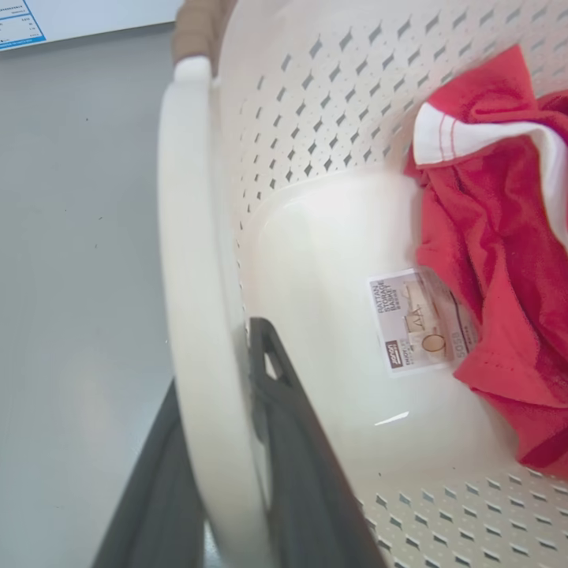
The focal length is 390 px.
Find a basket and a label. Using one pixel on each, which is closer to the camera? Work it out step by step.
Basket: pixel (300, 87), depth ~ 16.3 cm
Label: pixel (423, 320), depth ~ 22.7 cm
Depths: 16.3 < 22.7
Answer: basket
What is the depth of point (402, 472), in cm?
21.0
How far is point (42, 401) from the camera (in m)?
0.224
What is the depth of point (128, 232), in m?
0.240
